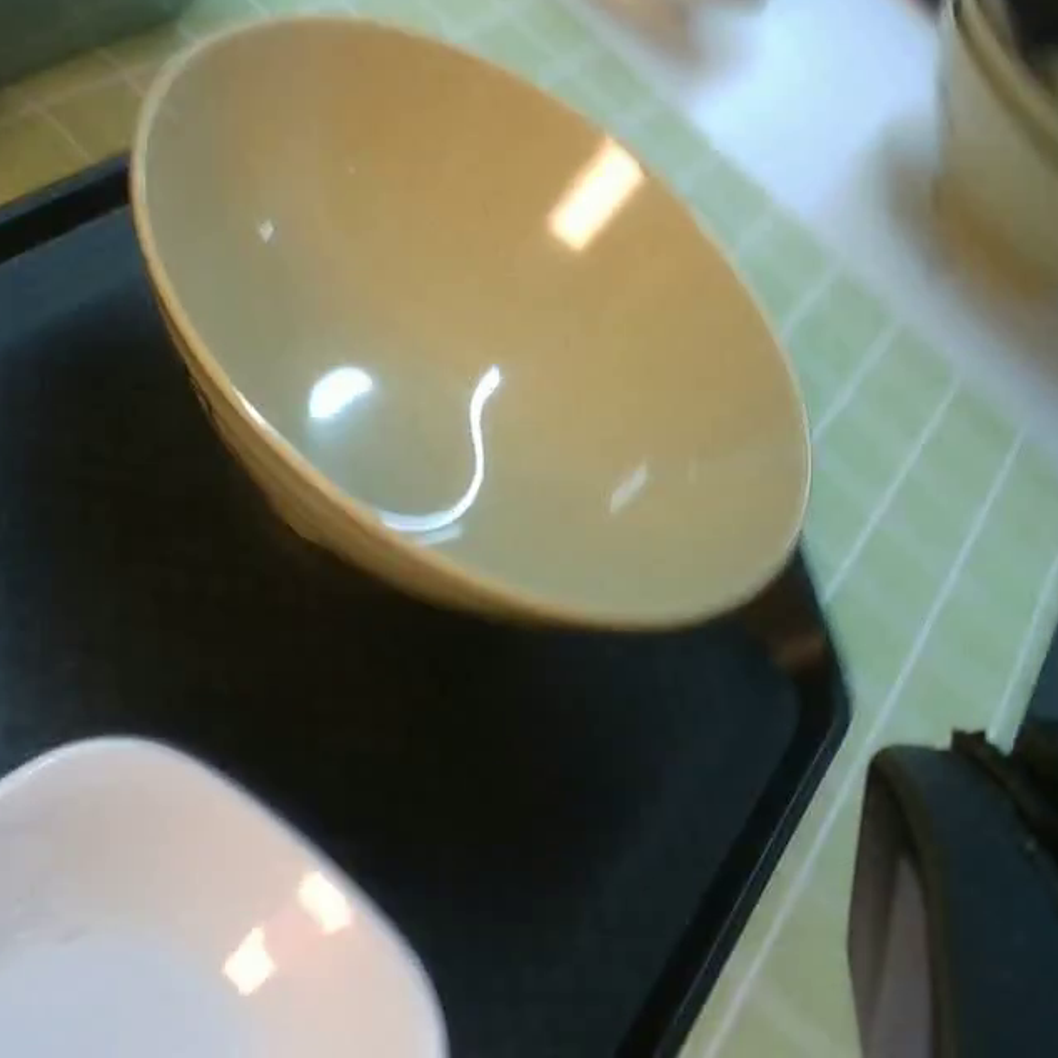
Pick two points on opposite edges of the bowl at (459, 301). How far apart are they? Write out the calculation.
True size ≈ 21.5 cm
Edge pixels: (169, 65), (747, 598)
Apparent size = √((747 - 169)² + (598 - 65)²) = 786 px
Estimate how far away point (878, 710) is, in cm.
54.6
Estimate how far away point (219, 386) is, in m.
0.358
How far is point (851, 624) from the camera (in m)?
0.569
